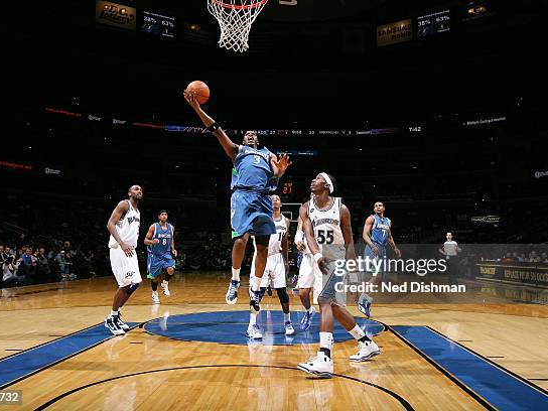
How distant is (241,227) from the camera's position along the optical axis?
5.63 metres

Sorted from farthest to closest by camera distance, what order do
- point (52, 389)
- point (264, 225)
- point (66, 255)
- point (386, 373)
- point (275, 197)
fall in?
1. point (66, 255)
2. point (275, 197)
3. point (264, 225)
4. point (386, 373)
5. point (52, 389)

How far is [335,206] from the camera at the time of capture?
194 inches

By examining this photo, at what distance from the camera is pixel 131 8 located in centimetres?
2342

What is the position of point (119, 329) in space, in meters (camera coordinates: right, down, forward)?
(-2.15, 1.73, 6.71)

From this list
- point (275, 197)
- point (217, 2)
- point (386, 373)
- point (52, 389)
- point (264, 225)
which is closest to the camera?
point (52, 389)

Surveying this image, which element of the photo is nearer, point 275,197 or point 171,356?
point 171,356

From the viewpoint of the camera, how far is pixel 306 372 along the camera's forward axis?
4642 millimetres

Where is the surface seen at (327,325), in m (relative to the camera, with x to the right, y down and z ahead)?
(0.52, 1.17, 4.70)

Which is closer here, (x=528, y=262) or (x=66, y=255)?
(x=528, y=262)

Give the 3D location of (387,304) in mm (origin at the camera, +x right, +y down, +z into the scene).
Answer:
(2715, 2380, 11650)

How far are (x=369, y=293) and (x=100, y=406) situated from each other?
6.03m

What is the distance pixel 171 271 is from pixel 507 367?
8171 millimetres

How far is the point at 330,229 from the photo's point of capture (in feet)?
16.1

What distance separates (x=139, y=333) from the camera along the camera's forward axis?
678cm

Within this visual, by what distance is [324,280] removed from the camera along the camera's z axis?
4797 mm

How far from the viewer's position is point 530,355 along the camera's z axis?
5.64 meters

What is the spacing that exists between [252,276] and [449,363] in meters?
2.60

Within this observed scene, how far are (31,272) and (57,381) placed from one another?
13.0 m

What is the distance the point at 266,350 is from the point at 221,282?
12852mm

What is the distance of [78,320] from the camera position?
26.6 ft

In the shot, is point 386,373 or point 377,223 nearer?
point 386,373

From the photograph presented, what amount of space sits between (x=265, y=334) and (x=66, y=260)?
1449 cm
